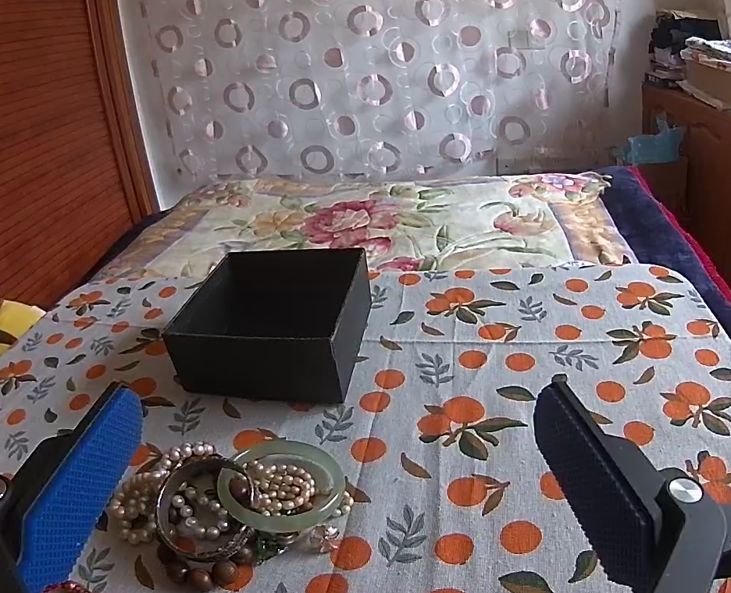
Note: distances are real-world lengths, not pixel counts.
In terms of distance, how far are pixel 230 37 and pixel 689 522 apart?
2.360m

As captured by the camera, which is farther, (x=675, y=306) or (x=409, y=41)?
(x=409, y=41)

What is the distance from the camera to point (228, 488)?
0.797 feet

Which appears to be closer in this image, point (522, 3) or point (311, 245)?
point (311, 245)

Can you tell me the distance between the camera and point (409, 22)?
1.855 m

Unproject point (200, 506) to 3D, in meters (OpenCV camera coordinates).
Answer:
(-0.094, 0.126, 0.252)

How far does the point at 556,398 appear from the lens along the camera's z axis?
100mm

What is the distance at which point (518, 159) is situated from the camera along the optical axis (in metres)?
2.110

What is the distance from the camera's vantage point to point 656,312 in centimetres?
35.6

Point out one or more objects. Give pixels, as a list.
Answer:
- jade bangle (279,484)
- metal bangle (203,516)

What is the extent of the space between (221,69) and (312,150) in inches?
23.78

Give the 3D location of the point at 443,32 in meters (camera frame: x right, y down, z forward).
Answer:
(0.356, -1.148, 1.864)

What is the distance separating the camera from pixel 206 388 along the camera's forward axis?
33.9 cm

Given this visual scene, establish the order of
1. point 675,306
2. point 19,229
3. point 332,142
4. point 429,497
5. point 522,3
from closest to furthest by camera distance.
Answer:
point 429,497 < point 675,306 < point 19,229 < point 522,3 < point 332,142

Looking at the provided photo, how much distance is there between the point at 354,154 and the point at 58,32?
1468mm

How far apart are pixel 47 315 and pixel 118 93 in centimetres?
107.8

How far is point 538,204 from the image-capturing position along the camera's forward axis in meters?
1.261

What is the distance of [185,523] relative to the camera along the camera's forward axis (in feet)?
0.796
